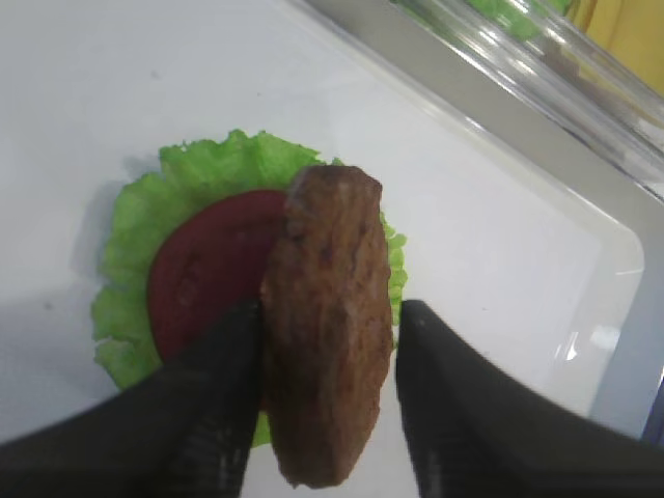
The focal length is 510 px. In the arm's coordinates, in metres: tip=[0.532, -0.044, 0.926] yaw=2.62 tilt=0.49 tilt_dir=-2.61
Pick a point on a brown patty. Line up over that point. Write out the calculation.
Brown patty: pixel (326, 337)
Going straight down, the gripper lands at: (333, 337)
Offset right in the image ≈ -0.005 m
Offset up in the image ≈ 0.002 m
Image right, in the arm's axes = (cos(yaw), sin(yaw)) = (cos(2.62), sin(2.62)) = (-0.867, 0.498)
Image up, in the arm's axes = (-sin(yaw), cos(yaw)) = (-0.498, -0.867)
Move = offset right × image right + offset up × image up = -0.005 × (-0.867, 0.498) + 0.002 × (-0.498, -0.867) = (0.003, -0.004) m
New position = tip + move = (0.532, -0.044) + (0.003, -0.004) = (0.535, -0.048) m
Distance to move = √(0.003² + (-0.004)²) = 0.005 m
Lined up before moving (within 0.02 m)? 0.005 < 0.02, so yes
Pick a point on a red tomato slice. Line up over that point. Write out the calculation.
Red tomato slice: pixel (201, 276)
Going straight down, the gripper lands at: (333, 337)
Offset right in the image ≈ -0.030 m
Offset up in the image ≈ 0.013 m
Image right, in the arm's axes = (cos(yaw), sin(yaw)) = (cos(2.62), sin(2.62)) = (-0.867, 0.498)
Image up, in the arm's axes = (-sin(yaw), cos(yaw)) = (-0.498, -0.867)
Move = offset right × image right + offset up × image up = -0.030 × (-0.867, 0.498) + 0.013 × (-0.498, -0.867) = (0.020, -0.026) m
New position = tip + move = (0.532, -0.044) + (0.020, -0.026) = (0.552, -0.070) m
Distance to move = √(0.020² + (-0.026)²) = 0.033 m
Lined up before moving (within 0.02 m)? 0.033 ≥ 0.02, so no
